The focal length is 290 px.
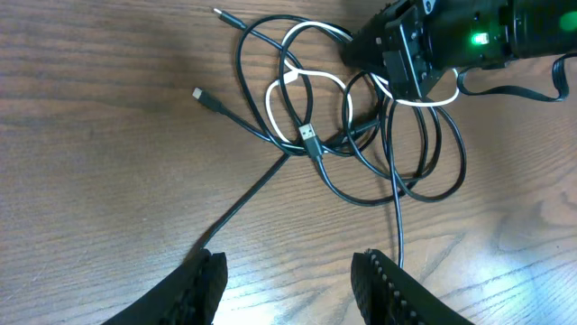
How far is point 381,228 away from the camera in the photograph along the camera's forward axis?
304 mm

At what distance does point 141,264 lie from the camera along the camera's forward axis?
21.9 centimetres

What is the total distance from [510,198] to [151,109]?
17.35 inches

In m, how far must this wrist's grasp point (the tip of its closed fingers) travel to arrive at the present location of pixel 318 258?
0.188

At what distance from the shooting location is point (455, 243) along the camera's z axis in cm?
33.8

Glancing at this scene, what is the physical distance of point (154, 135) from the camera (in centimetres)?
23.6

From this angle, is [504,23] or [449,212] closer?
[504,23]

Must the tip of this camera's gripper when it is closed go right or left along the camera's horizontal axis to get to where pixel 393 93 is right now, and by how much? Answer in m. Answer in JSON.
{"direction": "right", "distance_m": 0.088}

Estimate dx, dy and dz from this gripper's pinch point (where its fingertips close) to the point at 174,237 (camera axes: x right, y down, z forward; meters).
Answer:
(-0.091, 0.025, 0.135)

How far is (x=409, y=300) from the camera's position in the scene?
63mm

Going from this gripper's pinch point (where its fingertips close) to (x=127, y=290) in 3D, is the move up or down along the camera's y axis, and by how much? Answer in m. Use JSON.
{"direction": "down", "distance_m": 0.060}

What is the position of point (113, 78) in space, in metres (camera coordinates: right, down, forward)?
(-0.141, -0.067, 0.231)

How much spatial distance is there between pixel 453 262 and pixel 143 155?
341 mm

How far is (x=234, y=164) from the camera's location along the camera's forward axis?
0.844ft

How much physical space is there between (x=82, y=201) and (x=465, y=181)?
0.396m

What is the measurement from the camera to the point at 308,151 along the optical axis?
0.276 metres

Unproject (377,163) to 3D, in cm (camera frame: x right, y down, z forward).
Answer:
(9.2, 0.1, 31.4)

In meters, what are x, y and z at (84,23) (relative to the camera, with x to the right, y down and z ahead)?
(-0.164, -0.111, 0.229)

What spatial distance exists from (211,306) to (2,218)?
0.641ft

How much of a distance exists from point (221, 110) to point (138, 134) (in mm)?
69

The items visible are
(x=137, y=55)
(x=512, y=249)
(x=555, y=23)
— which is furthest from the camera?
(x=512, y=249)

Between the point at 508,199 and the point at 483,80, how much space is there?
0.165m

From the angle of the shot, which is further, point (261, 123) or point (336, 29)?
point (336, 29)

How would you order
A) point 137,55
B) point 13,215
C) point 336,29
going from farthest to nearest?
point 336,29 > point 137,55 > point 13,215

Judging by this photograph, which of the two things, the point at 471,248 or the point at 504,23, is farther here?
the point at 471,248

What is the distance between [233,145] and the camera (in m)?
0.259

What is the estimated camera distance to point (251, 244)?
25.2cm
